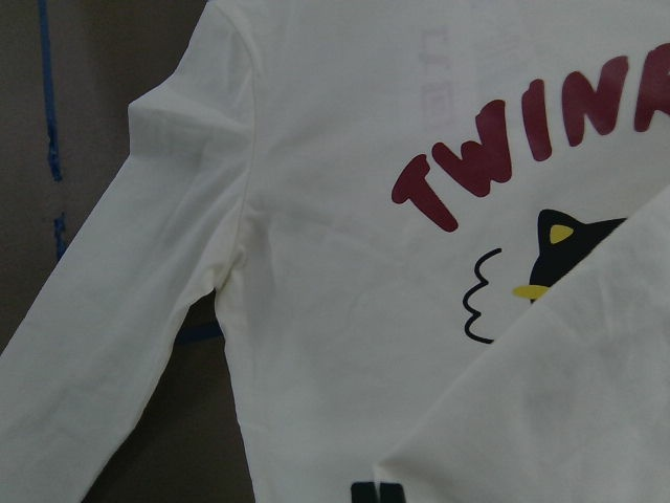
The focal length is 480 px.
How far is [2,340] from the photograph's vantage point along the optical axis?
38.0 cm

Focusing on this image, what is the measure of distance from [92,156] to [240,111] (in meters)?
0.13

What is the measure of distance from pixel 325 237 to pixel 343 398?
3.87 inches

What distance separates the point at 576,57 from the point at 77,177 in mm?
360

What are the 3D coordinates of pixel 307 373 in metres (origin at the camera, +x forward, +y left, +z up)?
(0.297, 0.018, -0.076)

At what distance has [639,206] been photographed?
0.798 ft

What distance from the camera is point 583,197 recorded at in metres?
0.26

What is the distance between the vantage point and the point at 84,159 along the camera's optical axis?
38.2 centimetres

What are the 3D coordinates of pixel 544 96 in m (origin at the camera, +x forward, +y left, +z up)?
(0.272, -0.117, 0.086)

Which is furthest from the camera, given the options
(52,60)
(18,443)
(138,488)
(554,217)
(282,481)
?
(52,60)

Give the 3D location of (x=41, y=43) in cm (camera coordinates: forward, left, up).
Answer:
(41.7, 25.5, 17.9)

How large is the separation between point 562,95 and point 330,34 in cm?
15.3

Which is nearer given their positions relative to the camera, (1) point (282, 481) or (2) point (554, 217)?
(2) point (554, 217)

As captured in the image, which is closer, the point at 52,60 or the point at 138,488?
the point at 138,488

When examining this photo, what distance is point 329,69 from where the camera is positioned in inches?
12.62

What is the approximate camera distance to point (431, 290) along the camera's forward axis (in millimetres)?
278

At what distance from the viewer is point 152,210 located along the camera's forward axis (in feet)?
1.16

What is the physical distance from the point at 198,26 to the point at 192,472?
0.32 metres

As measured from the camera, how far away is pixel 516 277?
0.26 m

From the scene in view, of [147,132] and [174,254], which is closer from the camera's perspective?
[174,254]

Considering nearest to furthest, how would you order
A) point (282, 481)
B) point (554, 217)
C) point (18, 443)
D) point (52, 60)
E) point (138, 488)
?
point (554, 217), point (282, 481), point (138, 488), point (18, 443), point (52, 60)

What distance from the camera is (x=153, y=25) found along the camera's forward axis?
1.239ft

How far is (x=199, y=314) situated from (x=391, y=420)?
0.478ft
